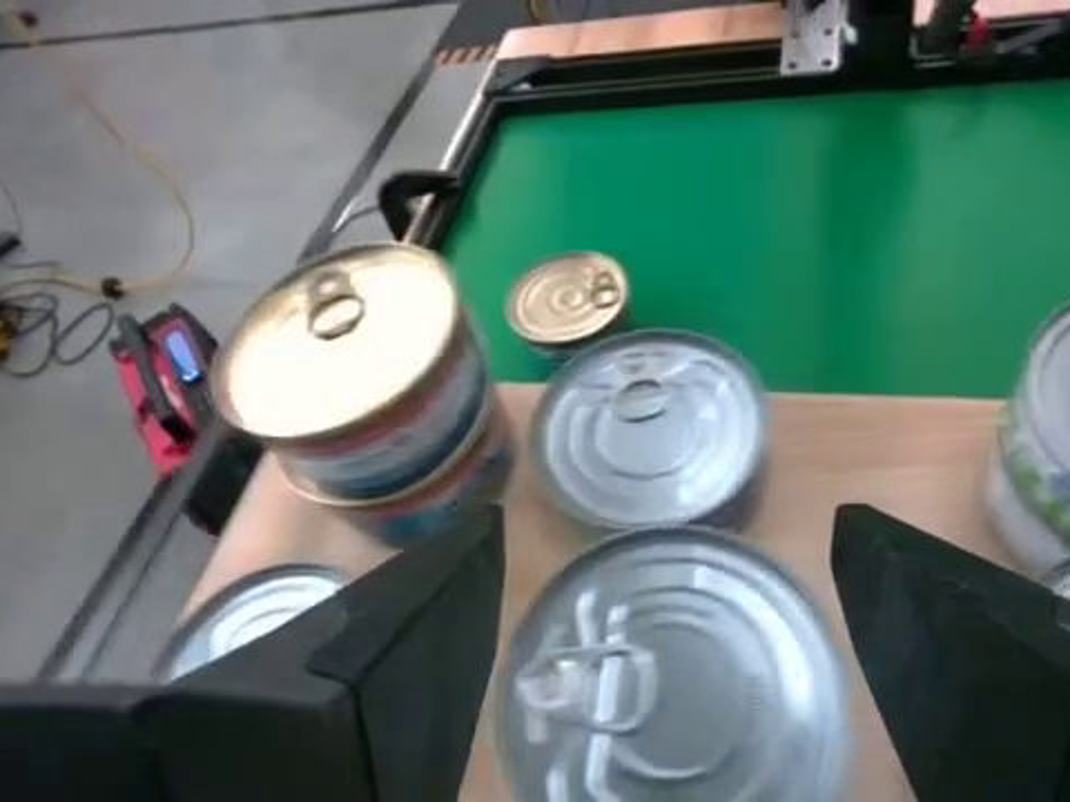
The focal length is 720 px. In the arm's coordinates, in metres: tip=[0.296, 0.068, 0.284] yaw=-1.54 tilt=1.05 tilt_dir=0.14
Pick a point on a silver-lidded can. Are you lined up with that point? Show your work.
Silver-lidded can: pixel (665, 667)
Going straight down, the gripper lands at: (714, 684)
Offset right in the image: about -0.012 m
Offset up in the image: about 0.006 m
Image right, in the arm's axes = (cos(yaw), sin(yaw)) = (cos(-1.54), sin(-1.54)) = (0.031, -1.000)
Image up, in the arm's axes = (-sin(yaw), cos(yaw)) = (1.000, 0.031)
Move = offset right * image right + offset up * image up = -0.012 * (0.031, -1.000) + 0.006 * (1.000, 0.031) = (0.006, 0.012) m
Goal = tip + move = (0.296, 0.068) + (0.006, 0.012) = (0.302, 0.080) m
Length of the move = sqrt(0.006^2 + 0.012^2) = 0.013 m
Lined up (within 0.02 m)? 0.013 < 0.02, so yes
